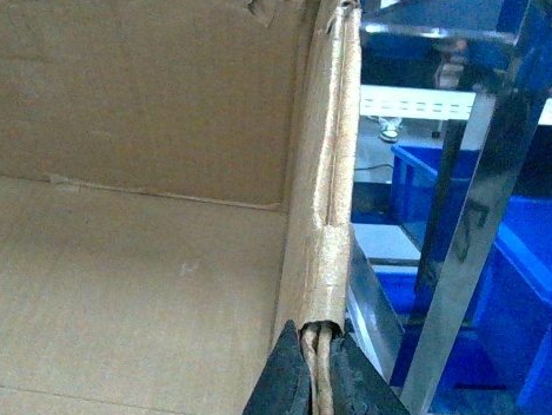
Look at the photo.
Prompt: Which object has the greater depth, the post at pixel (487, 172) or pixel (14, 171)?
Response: the post at pixel (487, 172)

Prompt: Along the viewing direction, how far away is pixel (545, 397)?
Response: 49 centimeters

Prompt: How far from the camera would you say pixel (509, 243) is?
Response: 54 centimeters

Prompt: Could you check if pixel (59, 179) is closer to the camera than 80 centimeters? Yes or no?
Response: yes

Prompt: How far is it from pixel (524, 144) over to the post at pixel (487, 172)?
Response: 4 centimeters

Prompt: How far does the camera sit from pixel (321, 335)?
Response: 9 centimeters

